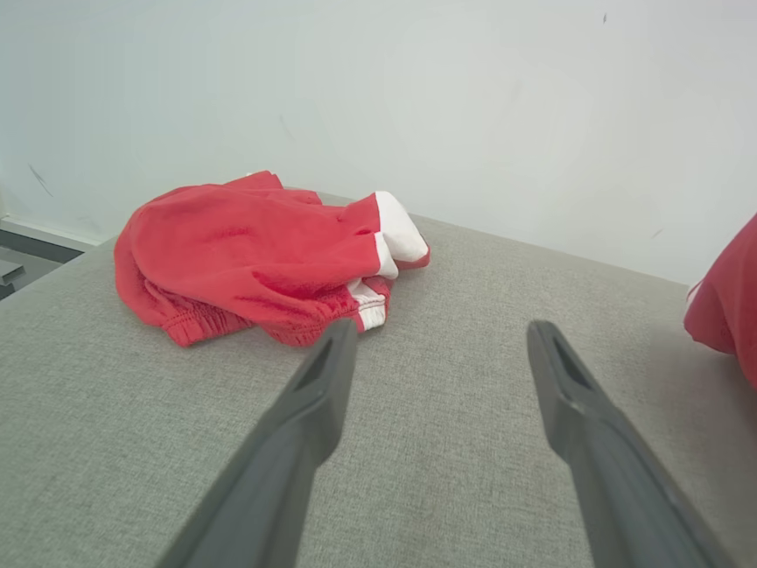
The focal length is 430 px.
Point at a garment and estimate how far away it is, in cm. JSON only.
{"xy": [272, 274], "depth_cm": 23.0}
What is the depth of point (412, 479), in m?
0.207
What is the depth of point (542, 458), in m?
0.227
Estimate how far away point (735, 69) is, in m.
0.518
